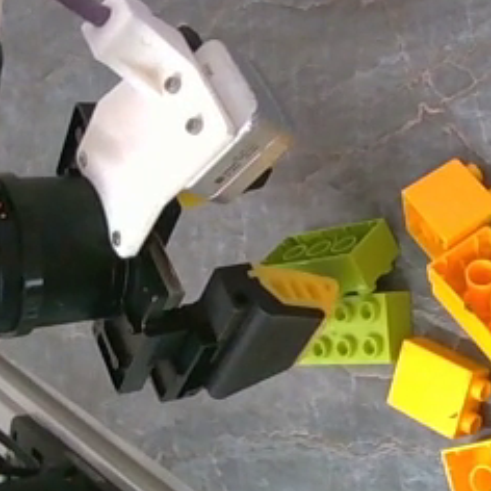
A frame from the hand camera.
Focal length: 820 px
Question: If only the right half of the picture were kept, would the lime green brick @ (354, 252) be cropped out?
Answer: no

Question: A mislabeled point sits on the smooth orange brick @ (448, 204) although it was supposed to mark the lime green brick @ (354, 252). Is the mistake an offset to the right or left?
Answer: right

